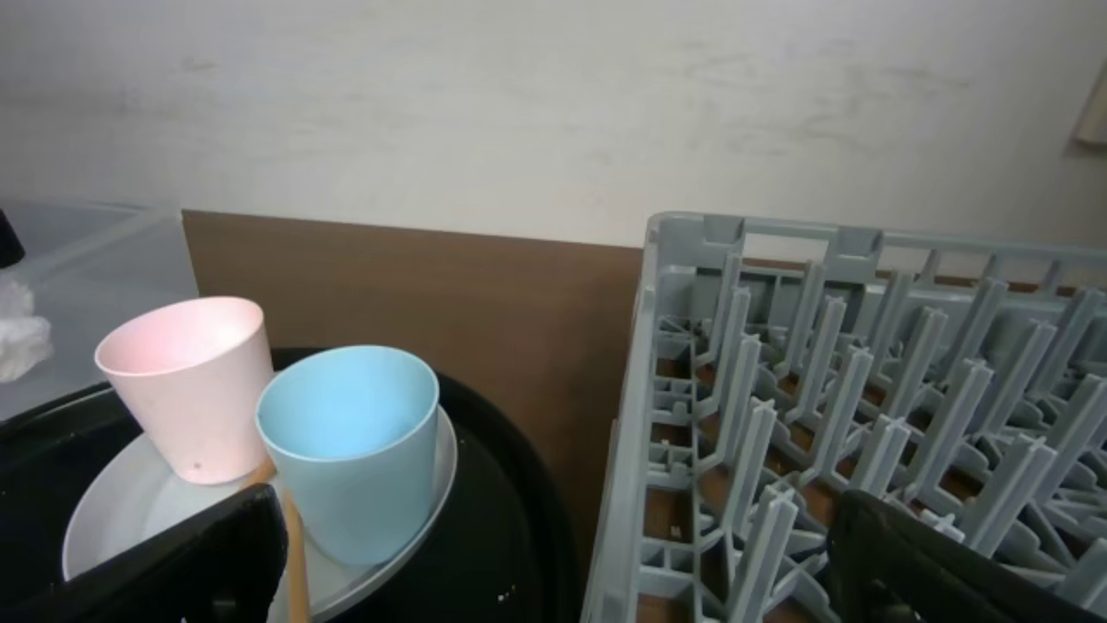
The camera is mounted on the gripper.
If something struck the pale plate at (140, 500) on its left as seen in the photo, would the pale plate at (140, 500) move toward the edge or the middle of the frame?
the middle
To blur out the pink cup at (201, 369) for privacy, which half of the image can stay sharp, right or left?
right
